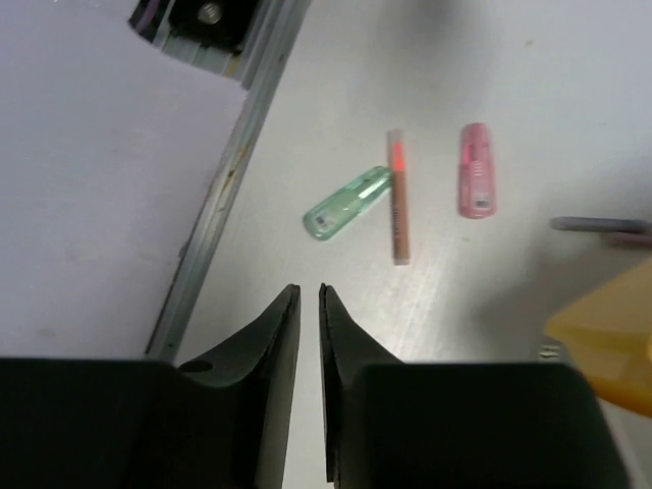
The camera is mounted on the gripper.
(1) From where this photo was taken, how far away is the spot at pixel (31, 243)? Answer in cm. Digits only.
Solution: 33.2
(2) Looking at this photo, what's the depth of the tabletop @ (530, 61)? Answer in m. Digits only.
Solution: 0.372
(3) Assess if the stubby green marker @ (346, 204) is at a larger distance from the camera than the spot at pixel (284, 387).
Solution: Yep.
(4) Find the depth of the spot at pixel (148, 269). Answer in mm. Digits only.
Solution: 334
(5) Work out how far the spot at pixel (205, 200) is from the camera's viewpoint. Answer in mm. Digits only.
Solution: 344
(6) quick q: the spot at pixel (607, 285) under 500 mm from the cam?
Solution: Yep.
